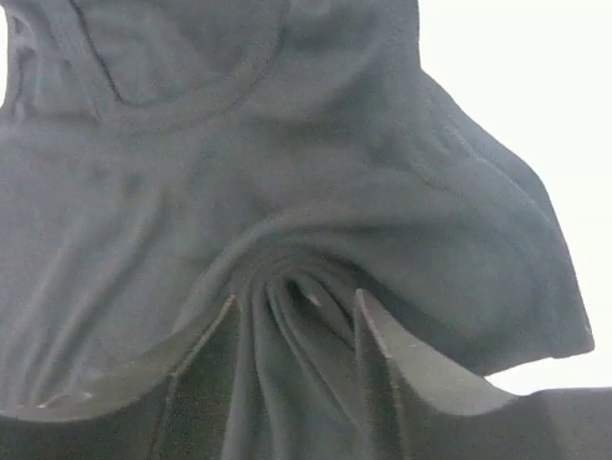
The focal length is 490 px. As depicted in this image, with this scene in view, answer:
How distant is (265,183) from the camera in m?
0.209

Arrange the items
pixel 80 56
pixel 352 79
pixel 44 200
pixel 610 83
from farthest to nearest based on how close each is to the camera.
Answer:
1. pixel 44 200
2. pixel 80 56
3. pixel 352 79
4. pixel 610 83

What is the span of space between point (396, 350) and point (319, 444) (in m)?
0.134

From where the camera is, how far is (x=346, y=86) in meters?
0.189

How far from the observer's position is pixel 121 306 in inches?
10.05

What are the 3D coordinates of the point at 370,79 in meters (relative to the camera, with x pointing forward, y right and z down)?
(0.186, 0.024, -0.057)

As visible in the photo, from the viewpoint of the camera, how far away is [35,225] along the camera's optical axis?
0.917ft

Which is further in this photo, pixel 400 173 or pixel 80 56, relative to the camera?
pixel 80 56

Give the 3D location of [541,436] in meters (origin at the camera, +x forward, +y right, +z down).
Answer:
(0.038, 0.019, 0.016)

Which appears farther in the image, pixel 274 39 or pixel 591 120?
pixel 274 39

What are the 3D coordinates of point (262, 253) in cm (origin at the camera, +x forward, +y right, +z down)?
(20.8, -1.8, 1.0)

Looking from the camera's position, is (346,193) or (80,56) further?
(80,56)

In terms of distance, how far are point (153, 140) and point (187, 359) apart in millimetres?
158

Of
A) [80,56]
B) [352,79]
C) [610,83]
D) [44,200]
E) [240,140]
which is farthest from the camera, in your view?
[44,200]

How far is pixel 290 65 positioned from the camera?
0.657 ft

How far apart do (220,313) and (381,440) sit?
2.04 inches

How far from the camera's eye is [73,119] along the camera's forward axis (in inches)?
10.00

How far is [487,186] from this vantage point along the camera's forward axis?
0.170 metres

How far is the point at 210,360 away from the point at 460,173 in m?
0.109

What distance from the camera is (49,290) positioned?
276mm

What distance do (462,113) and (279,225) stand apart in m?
0.083

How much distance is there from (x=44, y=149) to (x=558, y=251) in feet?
0.834

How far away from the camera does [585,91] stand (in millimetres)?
164
